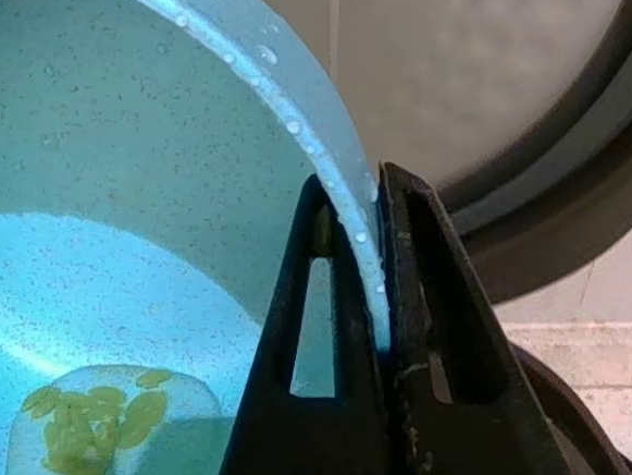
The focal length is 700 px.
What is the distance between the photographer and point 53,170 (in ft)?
0.559

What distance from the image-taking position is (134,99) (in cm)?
15.6

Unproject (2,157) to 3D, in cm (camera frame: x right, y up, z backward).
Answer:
(-7.5, 1.9, -16.7)

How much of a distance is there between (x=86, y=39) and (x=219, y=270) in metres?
0.064

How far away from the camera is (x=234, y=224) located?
170 millimetres

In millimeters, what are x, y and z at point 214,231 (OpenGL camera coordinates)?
(-25, 2, -173)

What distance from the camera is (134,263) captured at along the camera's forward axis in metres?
0.181

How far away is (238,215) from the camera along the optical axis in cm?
16.8

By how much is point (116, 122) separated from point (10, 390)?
0.075 m

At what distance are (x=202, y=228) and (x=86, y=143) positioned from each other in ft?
0.113

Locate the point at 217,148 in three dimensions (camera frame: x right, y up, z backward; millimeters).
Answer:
(-23, 20, -159)

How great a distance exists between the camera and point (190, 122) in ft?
0.511

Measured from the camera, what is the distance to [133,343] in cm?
18.7

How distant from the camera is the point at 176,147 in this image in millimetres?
162

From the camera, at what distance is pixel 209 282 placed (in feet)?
0.589
